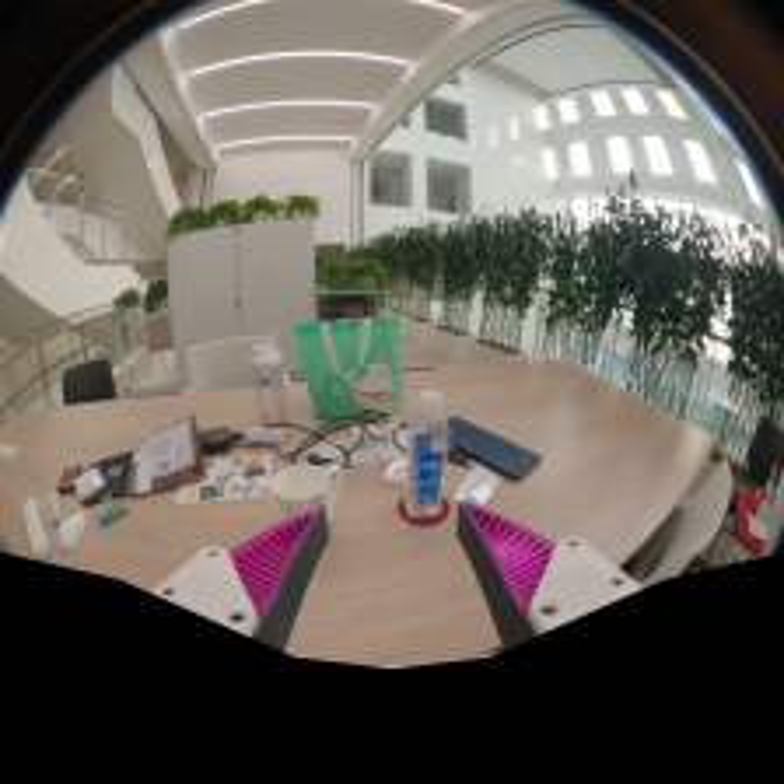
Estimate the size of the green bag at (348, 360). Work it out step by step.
True span ≈ 24.7 cm
Edges: (345, 319), (352, 413)
Span in pixels = √((352 − 345)² + (413 − 319)²) = 94 px
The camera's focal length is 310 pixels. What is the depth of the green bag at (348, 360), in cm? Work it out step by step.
Depth = focal length × true span ÷ span in pixels = 310 × 24.7 ÷ 94 = 81.5 cm
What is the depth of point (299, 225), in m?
2.596
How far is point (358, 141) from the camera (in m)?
5.733
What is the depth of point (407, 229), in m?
4.285
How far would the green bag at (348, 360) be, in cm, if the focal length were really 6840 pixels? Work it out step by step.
Depth = focal length × true span ÷ span in pixels = 6840 × 24.7 ÷ 94 = 1797.3 cm
